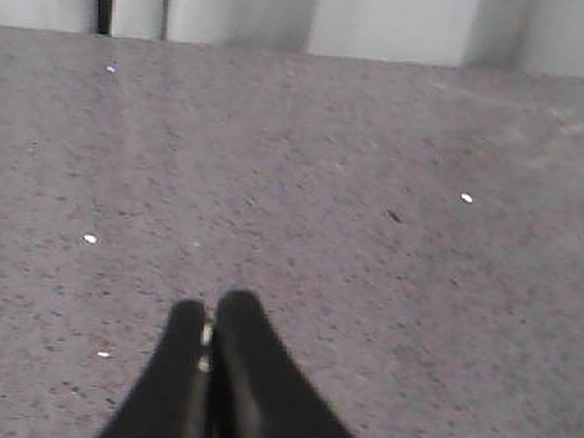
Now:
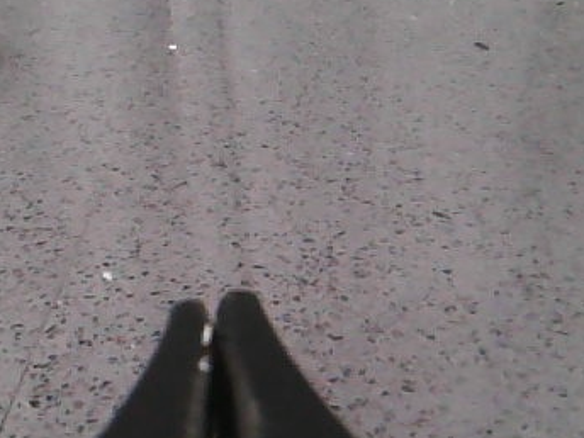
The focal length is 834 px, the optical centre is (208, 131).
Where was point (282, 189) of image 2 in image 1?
hidden
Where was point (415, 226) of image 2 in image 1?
out of view
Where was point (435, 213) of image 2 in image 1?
out of view
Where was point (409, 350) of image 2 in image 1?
out of view
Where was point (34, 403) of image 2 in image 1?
out of view
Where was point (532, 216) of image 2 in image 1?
out of view
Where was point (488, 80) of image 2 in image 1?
[395, 264]
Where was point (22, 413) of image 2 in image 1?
out of view
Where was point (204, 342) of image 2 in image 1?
on the gripper
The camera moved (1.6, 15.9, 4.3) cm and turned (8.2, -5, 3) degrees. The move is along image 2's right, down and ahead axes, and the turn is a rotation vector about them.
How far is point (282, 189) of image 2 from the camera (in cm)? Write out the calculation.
In image 1: hidden, so can't triangulate
Estimated depth ≈ 31.2 cm
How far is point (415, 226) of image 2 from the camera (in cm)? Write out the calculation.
In image 1: out of view, so can't triangulate
Estimated depth ≈ 28.9 cm
